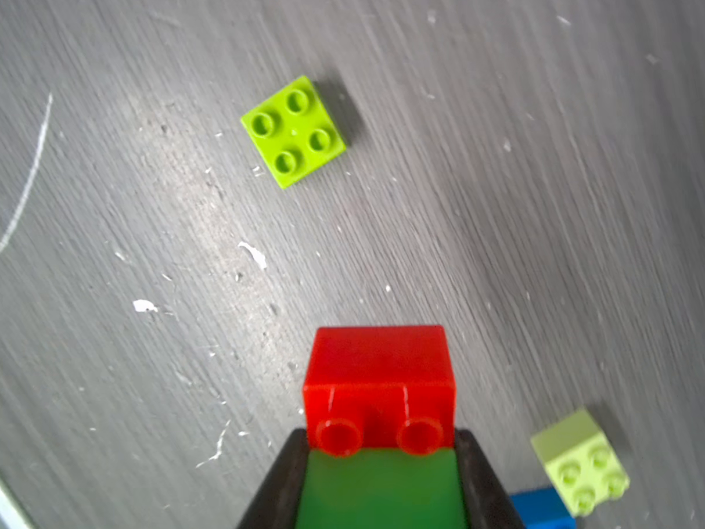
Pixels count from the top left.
Q1. Let's figure out how wide the green brick at (297,139) is. (Unit: mm) No need to be exact. Answer in a sentence.
A1. Side to side, the width of the green brick at (297,139) is about 31 mm.

Q2. Let's figure out how wide the pale yellow-green square brick at (572,446) is. (Unit: mm) No need to be exact. Answer in a sentence.
A2. Side to side, the width of the pale yellow-green square brick at (572,446) is about 32 mm.

Q3. what is distance between the green brick at (297,139) and the pale yellow-green square brick at (572,446)
(Unit: mm) No need to be exact. Answer in a sentence.
A3. A string stretched from the green brick at (297,139) to the pale yellow-green square brick at (572,446) would measure 184 mm.

Q4. Give the depth of the green brick at (297,139) relative to the camera. (Unit: mm) No need to be exact. Answer in a sentence.
A4. In this image, the depth of the green brick at (297,139) is roughly 157 mm.

